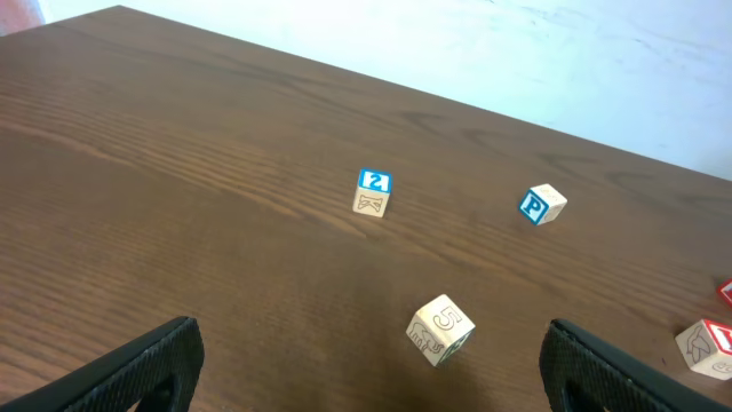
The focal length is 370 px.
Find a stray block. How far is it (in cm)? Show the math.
Pixel: (705, 339)
Edge pixels: (703, 319), (703, 373)
Apparent span = 373 - 319 = 54 px
True span: about 4.1 cm
Depth = focal length * true span / apparent span = 370 * 4.1 / 54 = 28.1 cm
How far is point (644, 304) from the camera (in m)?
0.33
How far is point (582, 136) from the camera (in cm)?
60.5
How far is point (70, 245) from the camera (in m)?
0.26
